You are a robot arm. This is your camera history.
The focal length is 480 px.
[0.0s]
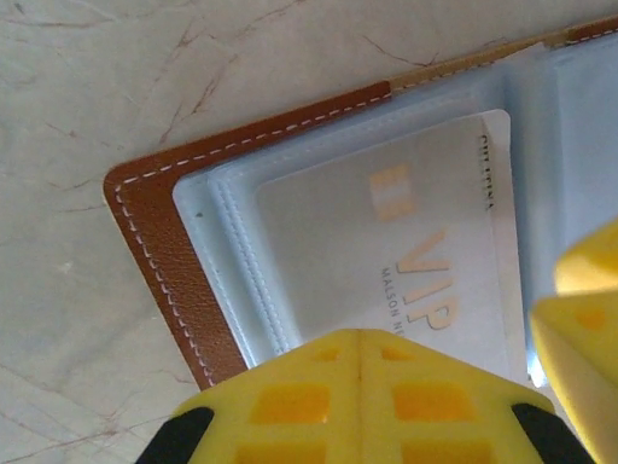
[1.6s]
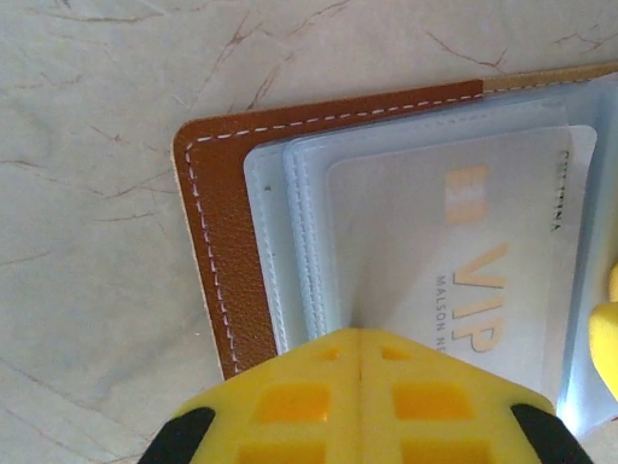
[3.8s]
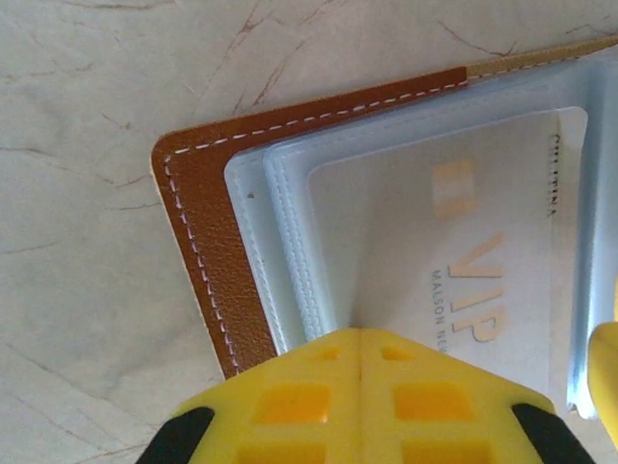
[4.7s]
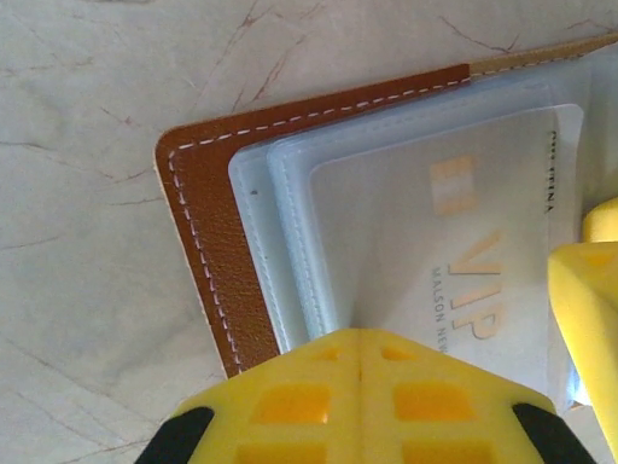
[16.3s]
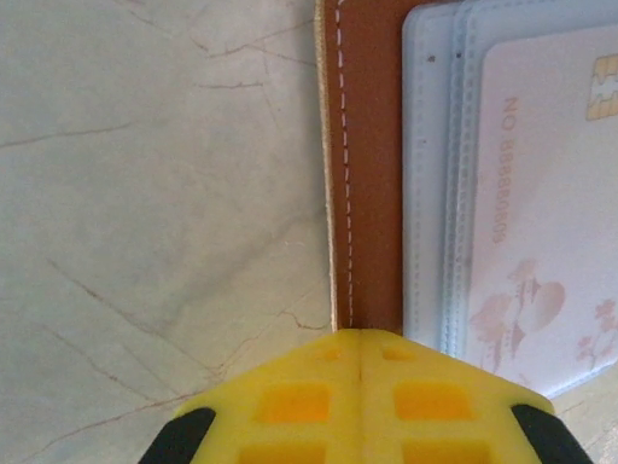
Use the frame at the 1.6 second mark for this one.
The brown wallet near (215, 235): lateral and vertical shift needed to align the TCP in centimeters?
Left 3 cm, up 2 cm.

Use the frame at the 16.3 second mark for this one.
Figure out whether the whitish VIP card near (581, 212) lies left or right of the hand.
Right.

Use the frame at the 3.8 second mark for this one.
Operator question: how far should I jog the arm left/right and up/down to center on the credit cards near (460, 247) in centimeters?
Right 2 cm, up 2 cm.

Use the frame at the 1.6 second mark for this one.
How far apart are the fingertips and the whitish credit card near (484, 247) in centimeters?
Around 3 cm.

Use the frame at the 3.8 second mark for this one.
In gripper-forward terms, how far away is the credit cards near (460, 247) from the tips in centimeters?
Around 1 cm.

